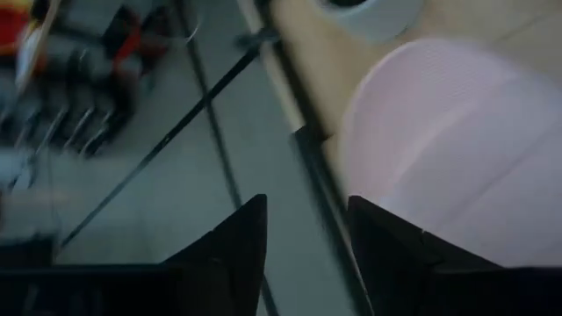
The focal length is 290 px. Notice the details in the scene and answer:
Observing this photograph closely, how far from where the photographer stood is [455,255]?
0.062m

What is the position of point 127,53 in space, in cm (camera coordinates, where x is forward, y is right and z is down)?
(227.2, -125.0, -86.6)

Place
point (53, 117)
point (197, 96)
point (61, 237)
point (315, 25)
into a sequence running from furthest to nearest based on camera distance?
point (61, 237)
point (53, 117)
point (197, 96)
point (315, 25)

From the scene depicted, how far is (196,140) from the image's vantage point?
194.5 centimetres

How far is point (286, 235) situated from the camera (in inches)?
53.53

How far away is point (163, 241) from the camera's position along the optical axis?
7.033 feet

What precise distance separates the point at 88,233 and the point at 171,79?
1968 millimetres

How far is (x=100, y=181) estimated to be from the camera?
289.0 centimetres

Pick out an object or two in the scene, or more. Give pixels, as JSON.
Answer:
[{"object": "slide", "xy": [439, 158]}]

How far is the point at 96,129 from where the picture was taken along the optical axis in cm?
263.0

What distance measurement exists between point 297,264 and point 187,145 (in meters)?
1.170

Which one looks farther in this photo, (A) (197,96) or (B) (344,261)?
(A) (197,96)

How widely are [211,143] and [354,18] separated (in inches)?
65.56

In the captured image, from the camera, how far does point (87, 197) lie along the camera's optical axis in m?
3.040

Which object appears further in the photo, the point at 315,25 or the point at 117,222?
the point at 117,222

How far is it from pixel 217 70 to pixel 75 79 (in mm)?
1448

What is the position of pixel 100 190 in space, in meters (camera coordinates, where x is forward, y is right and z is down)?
(2.880, -1.863, 0.310)

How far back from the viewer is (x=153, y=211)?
2249mm
